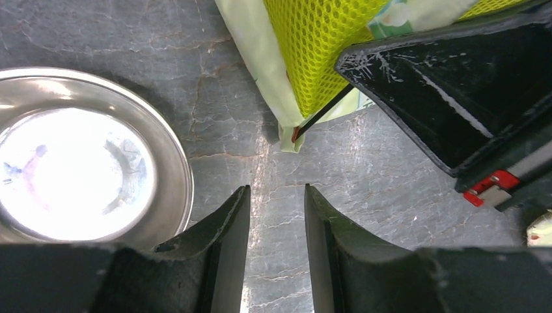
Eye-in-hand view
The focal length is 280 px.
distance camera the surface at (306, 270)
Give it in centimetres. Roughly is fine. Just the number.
28

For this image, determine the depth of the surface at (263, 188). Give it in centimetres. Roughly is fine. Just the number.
24

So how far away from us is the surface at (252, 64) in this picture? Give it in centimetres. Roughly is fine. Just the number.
18

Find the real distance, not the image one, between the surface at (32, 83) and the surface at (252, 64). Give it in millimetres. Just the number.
118

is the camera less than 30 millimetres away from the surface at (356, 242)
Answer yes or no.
no

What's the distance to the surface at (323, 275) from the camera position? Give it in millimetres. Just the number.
79

